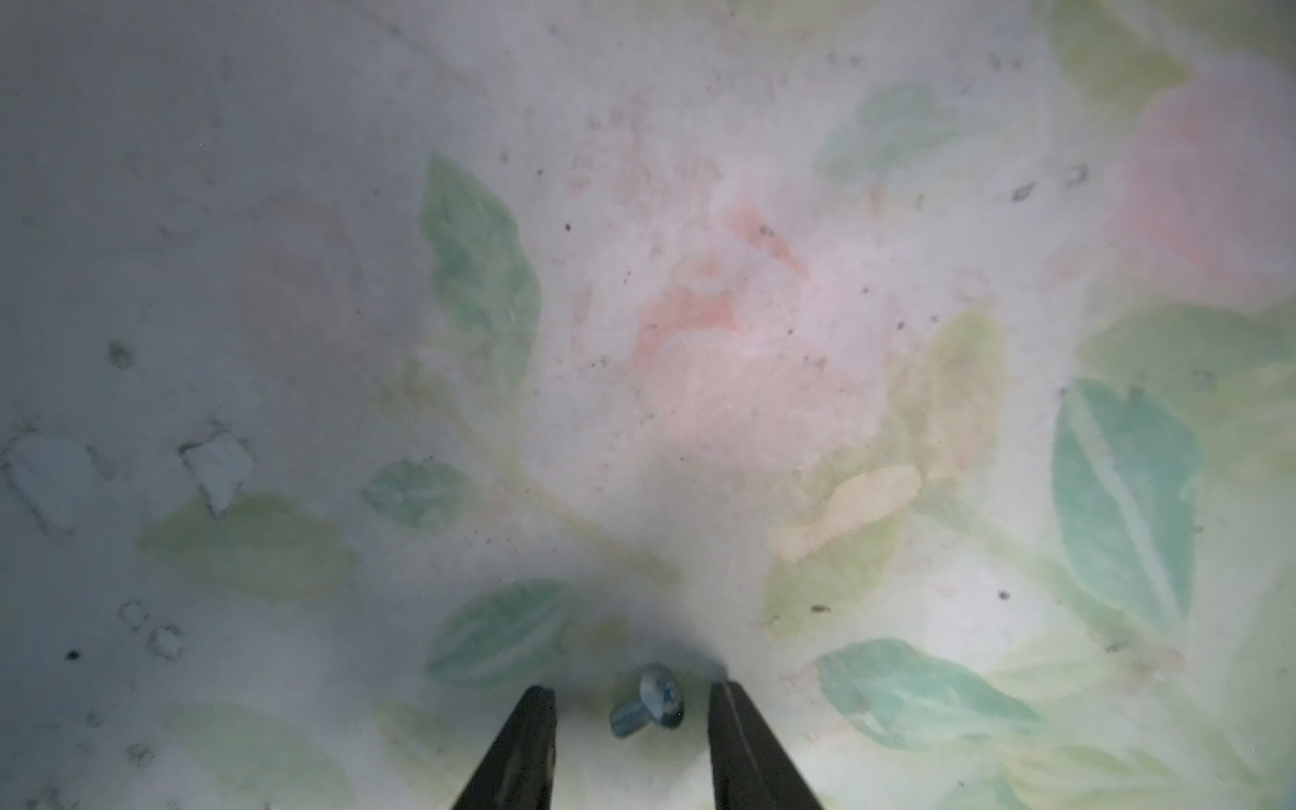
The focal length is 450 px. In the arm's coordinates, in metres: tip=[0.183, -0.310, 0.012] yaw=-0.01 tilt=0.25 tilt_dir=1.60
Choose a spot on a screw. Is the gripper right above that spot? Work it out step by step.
Screw: at (659, 704)
Going straight down, the gripper lands at: (636, 686)
Error right in the image ≈ 0.004 m
Error up in the image ≈ -0.003 m
Image right, in the arm's axes = (cos(yaw), sin(yaw)) = (cos(-0.01), sin(-0.01)) = (1.000, -0.010)
Image up, in the arm's axes = (-sin(yaw), cos(yaw)) = (0.010, 1.000)
Move = error right × image right + error up × image up = 0.004 × (1.000, -0.010) + (-0.003) × (0.010, 1.000) = (0.004, -0.003) m
New position = tip + move = (0.183, -0.310) + (0.004, -0.003) = (0.187, -0.313) m
Distance to move = √(0.004² + (-0.003)²) = 0.005 m
Lined up (within 0.02 m)? 0.005 < 0.02, so yes
